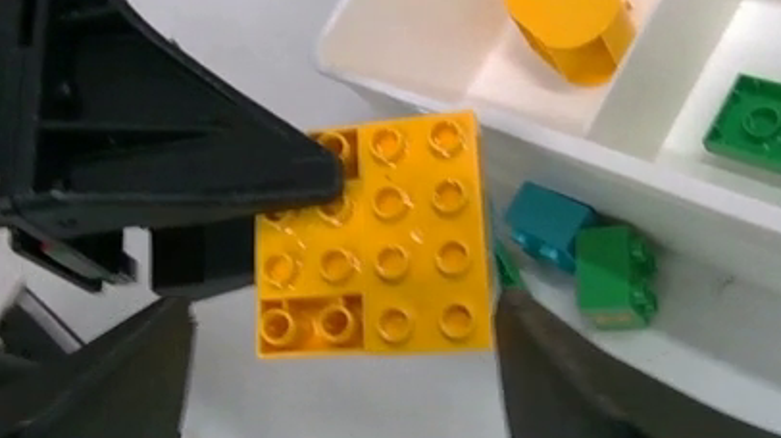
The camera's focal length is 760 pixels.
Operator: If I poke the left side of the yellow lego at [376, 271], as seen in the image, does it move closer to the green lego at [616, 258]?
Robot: yes
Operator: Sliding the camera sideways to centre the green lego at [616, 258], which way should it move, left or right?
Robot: right
